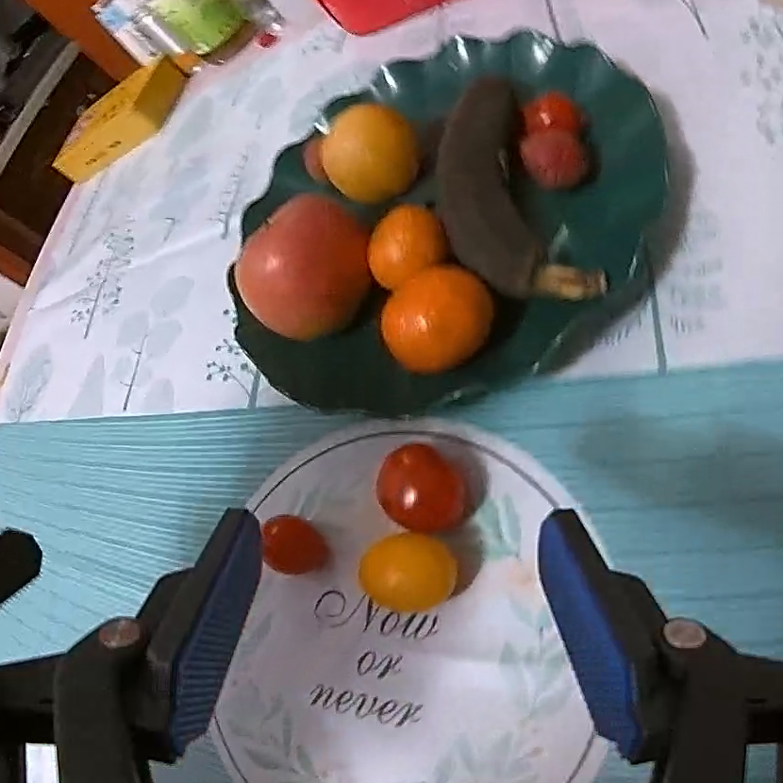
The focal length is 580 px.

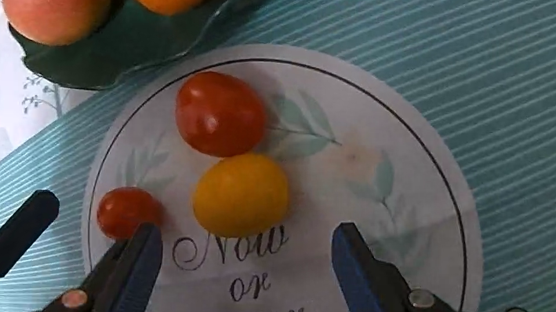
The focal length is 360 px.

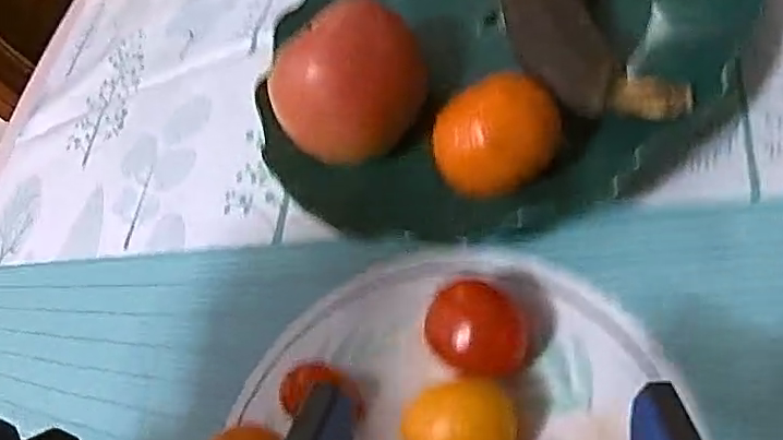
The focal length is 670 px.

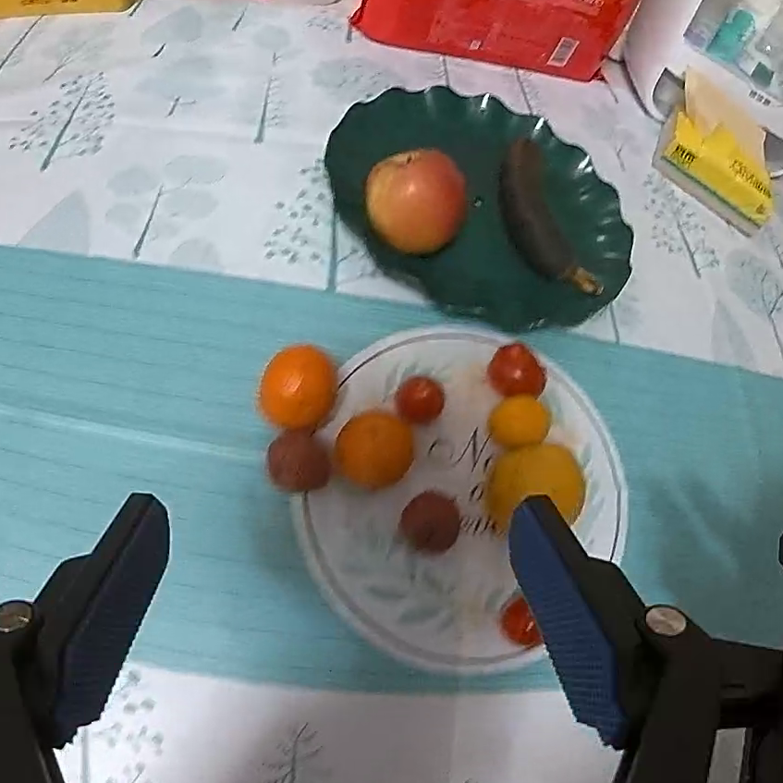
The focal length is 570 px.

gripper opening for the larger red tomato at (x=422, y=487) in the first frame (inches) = 1.5
